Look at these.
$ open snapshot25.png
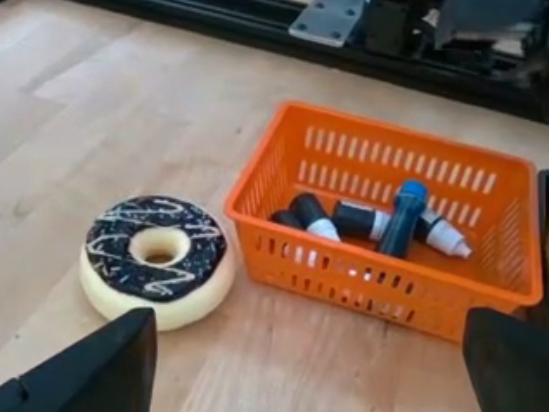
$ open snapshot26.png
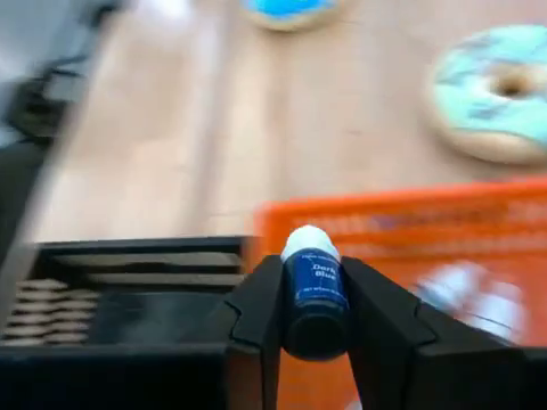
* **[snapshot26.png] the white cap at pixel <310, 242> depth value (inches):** 4.1
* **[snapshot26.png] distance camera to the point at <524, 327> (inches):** 6.4
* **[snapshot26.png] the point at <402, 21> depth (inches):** 10.7
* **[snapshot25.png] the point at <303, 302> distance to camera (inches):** 12.1
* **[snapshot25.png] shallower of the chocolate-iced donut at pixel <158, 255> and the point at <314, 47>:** chocolate-iced donut at pixel <158, 255>
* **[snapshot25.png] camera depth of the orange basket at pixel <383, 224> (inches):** 13.1
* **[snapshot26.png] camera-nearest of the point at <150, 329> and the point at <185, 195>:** point at <150, 329>
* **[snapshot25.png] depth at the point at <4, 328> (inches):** 10.9
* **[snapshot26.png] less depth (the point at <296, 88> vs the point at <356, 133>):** point at <356, 133>
